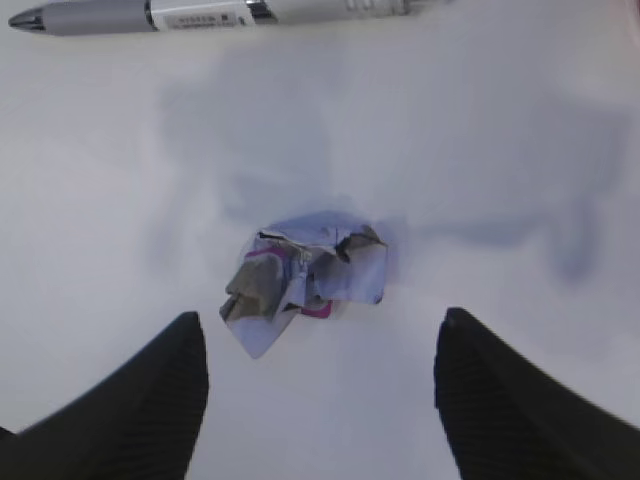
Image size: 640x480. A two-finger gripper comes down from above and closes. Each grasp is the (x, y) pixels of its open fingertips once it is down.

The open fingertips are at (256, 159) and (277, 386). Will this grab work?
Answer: Yes

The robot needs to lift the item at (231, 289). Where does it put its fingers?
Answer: [[298, 198], [300, 354]]

